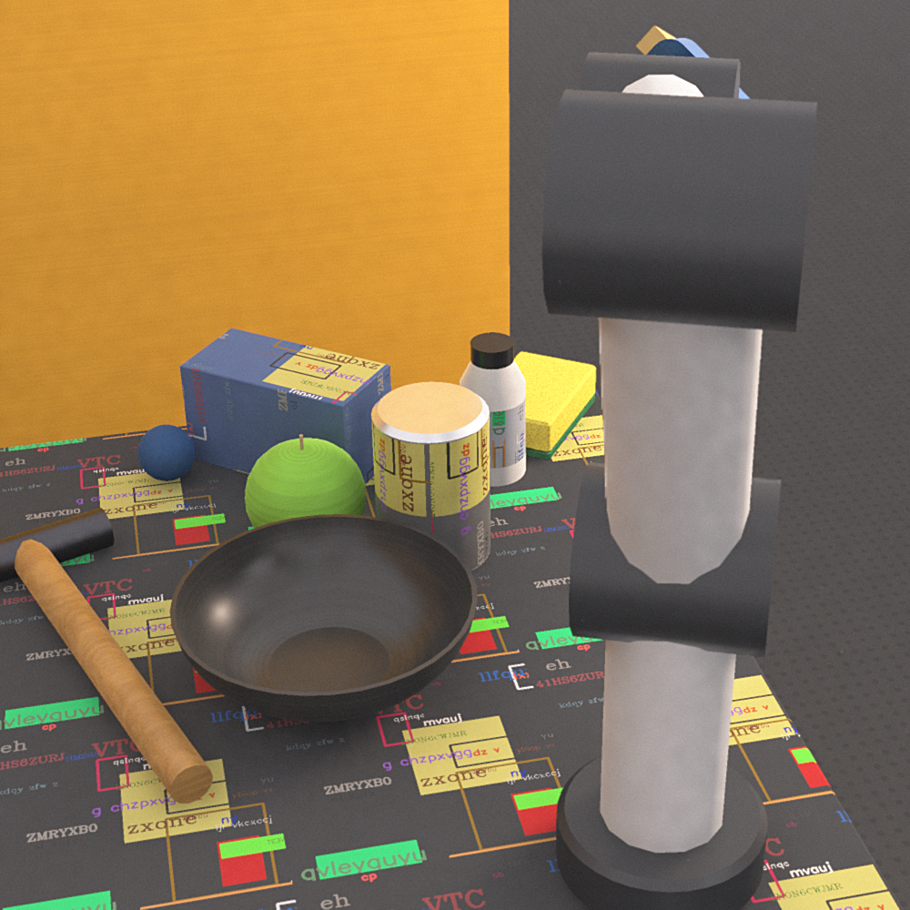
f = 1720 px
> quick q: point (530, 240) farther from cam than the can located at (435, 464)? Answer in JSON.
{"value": true}
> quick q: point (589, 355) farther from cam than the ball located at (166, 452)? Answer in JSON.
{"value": true}
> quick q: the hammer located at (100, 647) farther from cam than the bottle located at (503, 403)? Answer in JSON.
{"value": false}
